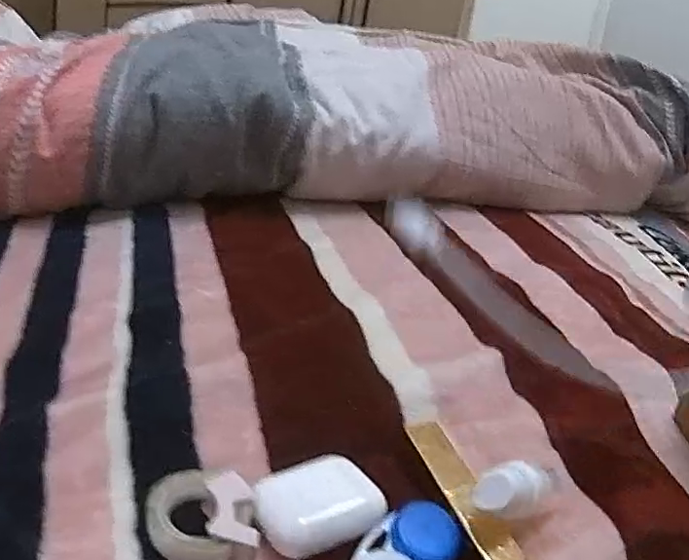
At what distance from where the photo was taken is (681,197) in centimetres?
83.5

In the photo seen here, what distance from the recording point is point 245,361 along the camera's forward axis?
32.3 centimetres

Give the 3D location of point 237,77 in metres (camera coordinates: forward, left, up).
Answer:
(0.519, 0.091, 0.188)

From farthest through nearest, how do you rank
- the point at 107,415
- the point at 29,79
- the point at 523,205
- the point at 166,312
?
the point at 523,205 > the point at 29,79 > the point at 166,312 > the point at 107,415

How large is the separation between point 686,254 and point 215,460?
705 mm

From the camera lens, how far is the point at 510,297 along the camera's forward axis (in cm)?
45.4

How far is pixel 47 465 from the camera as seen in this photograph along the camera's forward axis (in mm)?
239

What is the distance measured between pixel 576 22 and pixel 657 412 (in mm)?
3017

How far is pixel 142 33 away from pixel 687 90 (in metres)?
0.74

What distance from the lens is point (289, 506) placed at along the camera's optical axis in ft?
0.75

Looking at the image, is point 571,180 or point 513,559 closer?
point 513,559

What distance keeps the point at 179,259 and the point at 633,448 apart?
34.4cm

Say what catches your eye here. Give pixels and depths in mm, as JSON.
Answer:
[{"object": "earbud case", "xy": [320, 504], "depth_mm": 232}, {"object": "tape roll", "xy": [191, 533], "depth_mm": 220}]

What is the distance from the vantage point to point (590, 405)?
1.119ft

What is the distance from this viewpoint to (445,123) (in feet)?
2.00

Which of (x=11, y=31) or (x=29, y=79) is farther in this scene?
(x=11, y=31)

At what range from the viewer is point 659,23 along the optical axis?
2.41 metres

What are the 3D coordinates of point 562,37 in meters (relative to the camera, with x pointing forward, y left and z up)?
(2.802, -1.119, 1.310)
